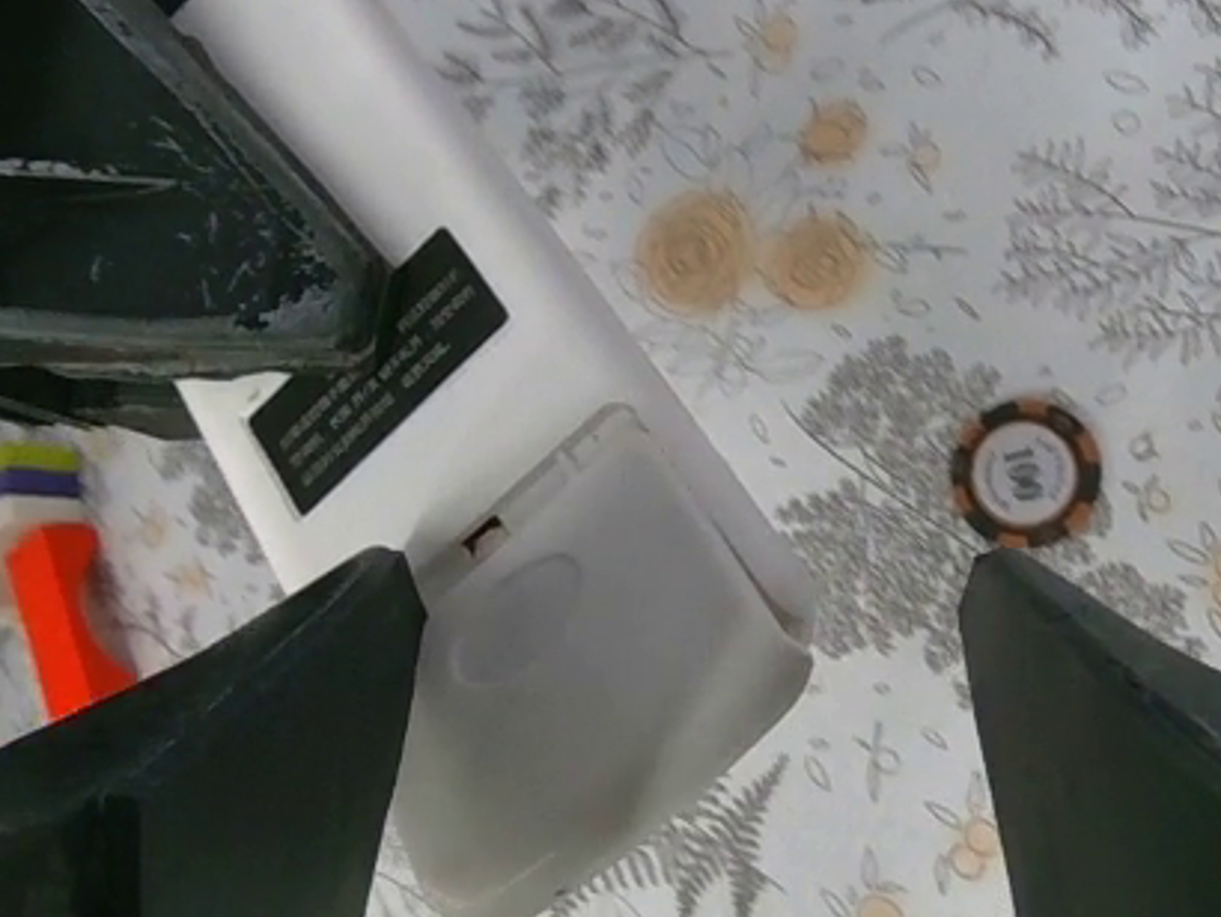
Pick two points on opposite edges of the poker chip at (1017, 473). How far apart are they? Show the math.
Real size ≈ 3.9 cm
Opposite edges: (951, 473), (1100, 473)
Size in pixels = 1100 − 951 = 149 px
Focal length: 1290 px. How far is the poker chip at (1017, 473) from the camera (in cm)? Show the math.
Distance = focal length × real size / size in pixels = 1290 × 3.9 / 149 = 33.8 cm
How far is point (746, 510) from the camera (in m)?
0.142
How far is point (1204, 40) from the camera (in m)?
0.334
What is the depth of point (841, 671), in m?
0.359
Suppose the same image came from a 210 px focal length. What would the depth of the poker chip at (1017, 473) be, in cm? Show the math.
Distance = focal length × real size / size in pixels = 210 × 3.9 / 149 = 5.5 cm
